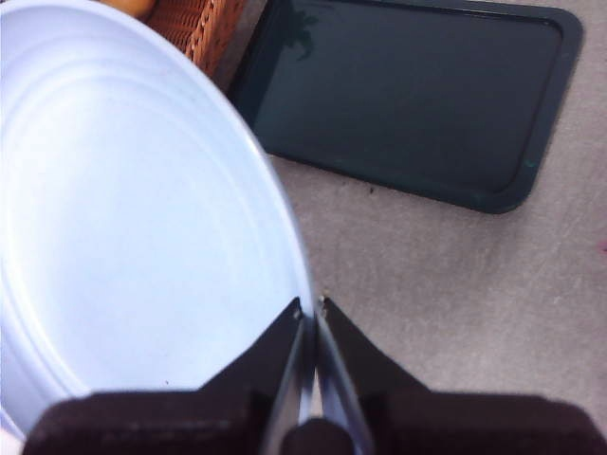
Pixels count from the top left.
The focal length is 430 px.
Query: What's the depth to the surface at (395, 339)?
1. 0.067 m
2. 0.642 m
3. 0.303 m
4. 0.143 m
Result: 3. 0.303 m
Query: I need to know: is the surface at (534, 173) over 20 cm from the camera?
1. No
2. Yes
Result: 2. Yes
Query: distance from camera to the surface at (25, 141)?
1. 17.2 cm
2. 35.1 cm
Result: 1. 17.2 cm
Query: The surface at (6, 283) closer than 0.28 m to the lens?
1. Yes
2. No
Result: 1. Yes
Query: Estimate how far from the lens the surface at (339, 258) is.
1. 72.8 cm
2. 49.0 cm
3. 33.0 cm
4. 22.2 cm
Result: 3. 33.0 cm
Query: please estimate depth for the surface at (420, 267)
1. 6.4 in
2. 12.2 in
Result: 2. 12.2 in
